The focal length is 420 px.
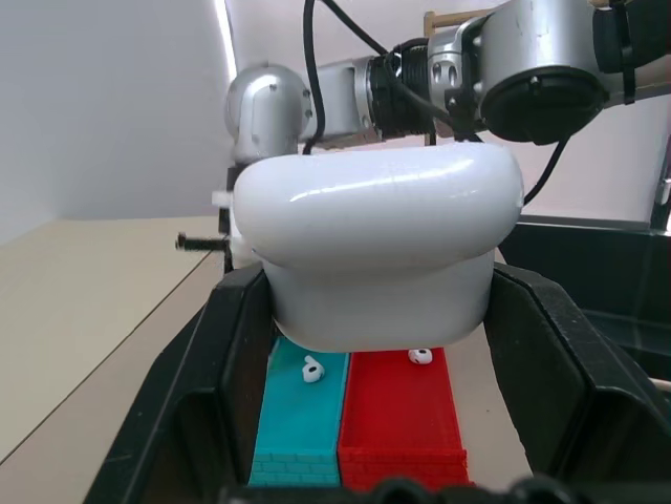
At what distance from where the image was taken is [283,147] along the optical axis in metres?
0.293

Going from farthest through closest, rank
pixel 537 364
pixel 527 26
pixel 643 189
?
pixel 643 189, pixel 527 26, pixel 537 364

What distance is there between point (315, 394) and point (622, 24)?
29.5 centimetres

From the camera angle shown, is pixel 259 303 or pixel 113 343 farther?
pixel 113 343

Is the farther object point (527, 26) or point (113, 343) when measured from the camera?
point (113, 343)

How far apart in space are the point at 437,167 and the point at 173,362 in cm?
5.5

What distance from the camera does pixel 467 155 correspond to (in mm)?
75

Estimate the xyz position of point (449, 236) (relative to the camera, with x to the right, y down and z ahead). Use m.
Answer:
(0.020, -0.003, 0.073)

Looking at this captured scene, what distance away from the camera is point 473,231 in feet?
0.239

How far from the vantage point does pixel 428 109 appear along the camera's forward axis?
0.274m

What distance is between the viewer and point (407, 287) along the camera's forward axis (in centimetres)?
8.7

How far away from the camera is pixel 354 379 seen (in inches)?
12.23

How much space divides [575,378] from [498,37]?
228mm

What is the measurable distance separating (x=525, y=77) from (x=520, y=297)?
0.190 meters

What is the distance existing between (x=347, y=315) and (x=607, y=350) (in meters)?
0.049

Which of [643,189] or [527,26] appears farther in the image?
[643,189]

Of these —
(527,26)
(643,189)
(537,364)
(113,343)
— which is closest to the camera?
(537,364)

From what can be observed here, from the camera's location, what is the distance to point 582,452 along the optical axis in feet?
0.208

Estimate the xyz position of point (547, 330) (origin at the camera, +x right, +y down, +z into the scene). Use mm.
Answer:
(35, 13, 69)

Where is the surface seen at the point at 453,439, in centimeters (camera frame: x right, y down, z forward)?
(7.3, 11.7, 25.7)

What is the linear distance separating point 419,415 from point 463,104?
0.206 metres

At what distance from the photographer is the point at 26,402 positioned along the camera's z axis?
0.326 meters

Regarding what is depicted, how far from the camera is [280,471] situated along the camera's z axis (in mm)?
235
